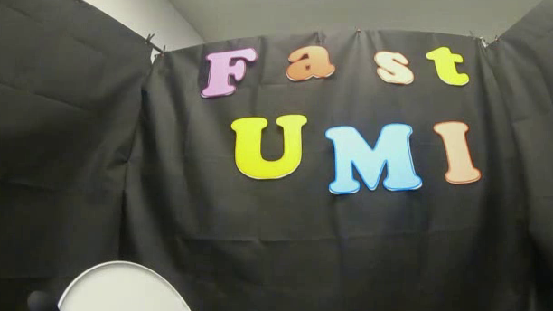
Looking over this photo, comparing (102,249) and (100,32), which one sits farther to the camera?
(100,32)

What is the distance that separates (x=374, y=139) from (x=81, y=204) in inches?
48.89

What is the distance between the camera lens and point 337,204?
3.566 feet

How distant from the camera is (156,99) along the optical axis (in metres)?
1.443

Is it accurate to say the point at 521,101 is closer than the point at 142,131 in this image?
Yes

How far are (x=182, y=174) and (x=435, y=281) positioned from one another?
1.156 metres

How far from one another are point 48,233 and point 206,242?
64.4 centimetres

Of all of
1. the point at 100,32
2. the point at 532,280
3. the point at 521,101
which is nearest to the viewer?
the point at 532,280

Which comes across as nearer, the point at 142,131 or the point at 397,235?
the point at 397,235

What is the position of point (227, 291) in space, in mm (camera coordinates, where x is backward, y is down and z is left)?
(-1004, 586, 194)

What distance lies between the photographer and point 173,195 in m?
1.192

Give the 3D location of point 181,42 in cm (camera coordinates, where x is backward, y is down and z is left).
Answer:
(-260.5, -129.9, 91.7)

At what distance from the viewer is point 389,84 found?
4.217 ft

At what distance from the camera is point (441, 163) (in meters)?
1.083

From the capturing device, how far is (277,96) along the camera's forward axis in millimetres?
1356

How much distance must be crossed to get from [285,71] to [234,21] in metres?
1.856

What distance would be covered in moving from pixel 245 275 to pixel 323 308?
32.8cm

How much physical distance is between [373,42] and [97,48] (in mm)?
1416

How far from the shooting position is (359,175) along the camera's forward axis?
1.122 m

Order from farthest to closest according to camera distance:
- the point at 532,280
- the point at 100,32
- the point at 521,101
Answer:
the point at 100,32 > the point at 521,101 > the point at 532,280

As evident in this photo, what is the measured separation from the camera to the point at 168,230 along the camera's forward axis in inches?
45.16

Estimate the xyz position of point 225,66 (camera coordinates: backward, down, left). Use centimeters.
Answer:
(-149.9, -54.9, 26.8)

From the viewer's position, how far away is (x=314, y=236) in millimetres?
1049
